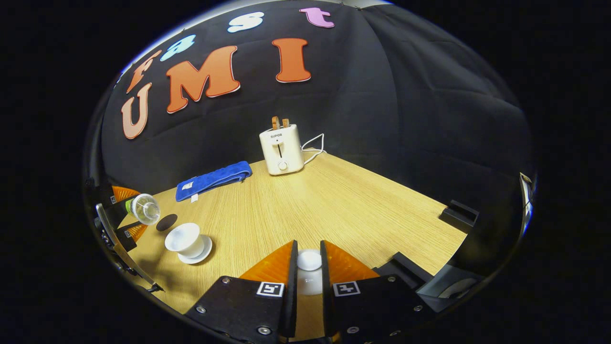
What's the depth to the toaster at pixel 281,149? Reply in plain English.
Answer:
Along the camera's viewing axis, the toaster at pixel 281,149 is 50.3 centimetres out.
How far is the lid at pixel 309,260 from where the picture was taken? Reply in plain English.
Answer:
The lid at pixel 309,260 lies at roughly 11.3 centimetres from the camera.
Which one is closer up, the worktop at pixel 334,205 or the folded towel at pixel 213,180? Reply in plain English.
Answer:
Checking the worktop at pixel 334,205 against the folded towel at pixel 213,180, the one with less depth is the worktop.
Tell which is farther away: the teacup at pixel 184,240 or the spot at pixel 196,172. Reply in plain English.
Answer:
Comparing the spot at pixel 196,172 and the teacup at pixel 184,240, the more distant object is the spot at pixel 196,172.
